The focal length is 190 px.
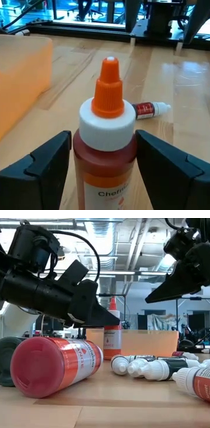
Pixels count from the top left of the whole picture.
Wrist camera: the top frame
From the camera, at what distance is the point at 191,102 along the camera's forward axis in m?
0.272

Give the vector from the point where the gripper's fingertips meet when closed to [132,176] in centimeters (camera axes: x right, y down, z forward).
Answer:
(2.5, 4.4, 6.1)

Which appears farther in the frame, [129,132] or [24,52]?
[24,52]

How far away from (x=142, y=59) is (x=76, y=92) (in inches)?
7.19

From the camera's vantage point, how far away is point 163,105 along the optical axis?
9.40 inches

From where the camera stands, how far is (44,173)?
0.061 m

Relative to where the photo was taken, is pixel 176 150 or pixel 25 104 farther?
pixel 25 104

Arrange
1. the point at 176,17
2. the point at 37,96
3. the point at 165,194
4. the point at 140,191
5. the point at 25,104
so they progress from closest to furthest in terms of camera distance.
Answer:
1. the point at 165,194
2. the point at 140,191
3. the point at 25,104
4. the point at 37,96
5. the point at 176,17

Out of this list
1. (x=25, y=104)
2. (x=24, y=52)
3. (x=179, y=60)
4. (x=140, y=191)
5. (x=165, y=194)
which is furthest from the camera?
(x=179, y=60)

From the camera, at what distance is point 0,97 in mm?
181

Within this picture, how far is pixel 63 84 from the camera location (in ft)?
0.986

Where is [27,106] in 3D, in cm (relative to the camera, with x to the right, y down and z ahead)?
(-10.2, 0.2, 23.7)

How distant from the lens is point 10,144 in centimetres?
19.1

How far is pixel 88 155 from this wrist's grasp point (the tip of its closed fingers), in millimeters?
23

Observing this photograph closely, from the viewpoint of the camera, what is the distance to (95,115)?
0.085 metres

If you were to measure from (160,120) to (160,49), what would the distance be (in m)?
0.266

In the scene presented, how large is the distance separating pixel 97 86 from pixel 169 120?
17.8 centimetres

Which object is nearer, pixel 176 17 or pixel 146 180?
pixel 146 180

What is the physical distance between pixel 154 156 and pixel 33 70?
0.203 metres

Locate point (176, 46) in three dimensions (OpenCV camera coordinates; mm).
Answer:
(161, -131, 445)

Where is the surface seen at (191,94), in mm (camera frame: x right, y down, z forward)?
(126, -16, 291)

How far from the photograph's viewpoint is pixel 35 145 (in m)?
0.192

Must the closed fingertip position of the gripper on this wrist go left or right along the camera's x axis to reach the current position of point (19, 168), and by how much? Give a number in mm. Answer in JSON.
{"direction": "left", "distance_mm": 28}

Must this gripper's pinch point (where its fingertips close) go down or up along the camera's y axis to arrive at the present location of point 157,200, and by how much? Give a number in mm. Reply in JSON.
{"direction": "down", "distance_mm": 20}

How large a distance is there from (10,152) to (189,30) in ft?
0.612

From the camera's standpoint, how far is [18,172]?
5.8cm

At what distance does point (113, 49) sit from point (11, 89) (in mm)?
298
